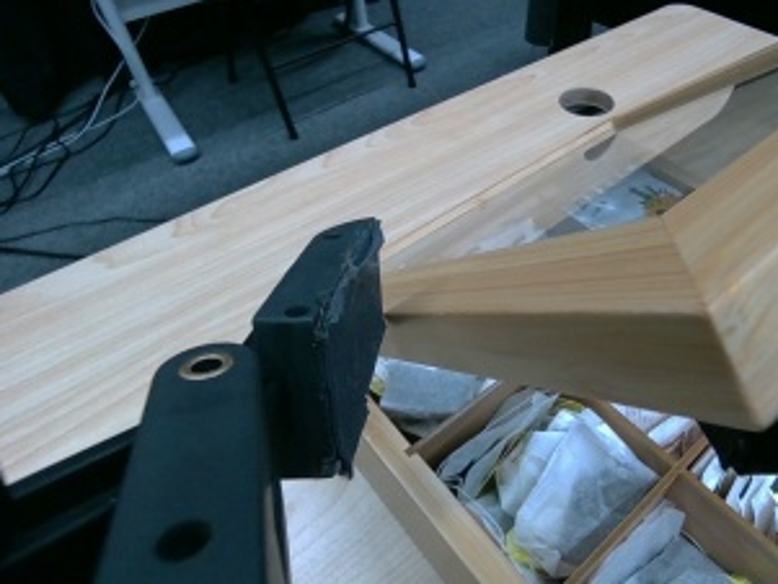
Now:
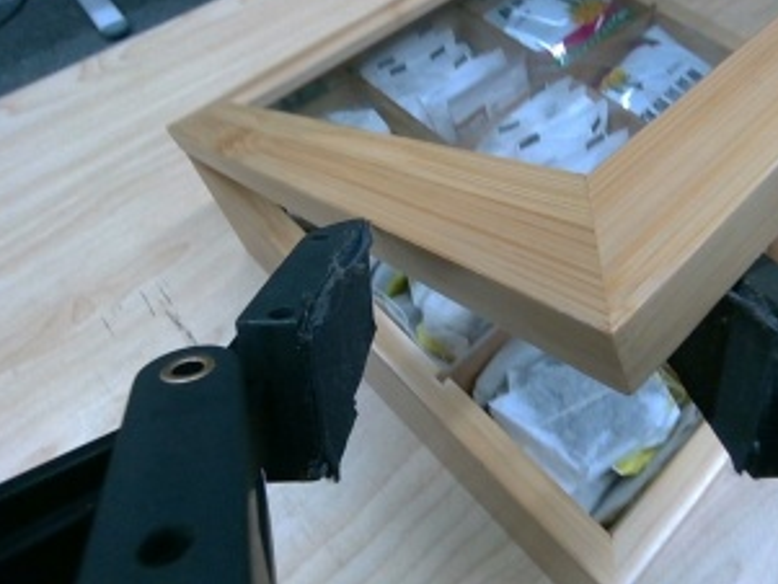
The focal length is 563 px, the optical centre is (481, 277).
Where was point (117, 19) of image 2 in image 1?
[188, 146]
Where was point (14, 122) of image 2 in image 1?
[111, 275]
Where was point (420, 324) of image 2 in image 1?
[509, 531]
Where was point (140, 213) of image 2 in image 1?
hidden
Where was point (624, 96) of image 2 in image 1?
hidden
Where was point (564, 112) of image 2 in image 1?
hidden
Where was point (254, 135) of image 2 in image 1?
hidden
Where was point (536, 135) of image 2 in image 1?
hidden
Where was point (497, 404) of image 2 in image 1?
out of view
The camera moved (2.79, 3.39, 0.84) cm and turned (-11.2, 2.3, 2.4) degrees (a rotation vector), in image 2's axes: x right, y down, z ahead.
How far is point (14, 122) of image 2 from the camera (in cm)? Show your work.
Match in image 1: (111, 275)
Lens distortion: small
Corrected for the turn = (111, 275) rotated by (11.2, -2.3, -2.4) degrees = (69, 179)
Disparity in y = 179 - 122 = 57 px
Pixels from centre = 179 - 277 = -98 px
Depth = (focal length × move down - pixels from centre × move ahead) / disparity = (563 × 3.39 - (-98) × 0.84) / 57 = (1908.57 - (-82.32)) / 57 = 1990.89 / 57 = 34.9 cm
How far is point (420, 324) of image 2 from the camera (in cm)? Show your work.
Match in image 1: (509, 531)
Lens distortion: small
Corrected for the turn = (509, 531) rotated by (11.2, -2.3, -2.4) degrees = (493, 407)
Disparity in y = 407 - 324 = 83 px
Pixels from centre = 407 - 277 = 130 px
Depth = (focal length × move down - pixels from centre × move ahead) / disparity = (563 × 3.39 - 130 × 0.84) / 83 = (1908.57 - 109.2) / 83 = 1799.37 / 83 = 21.7 cm
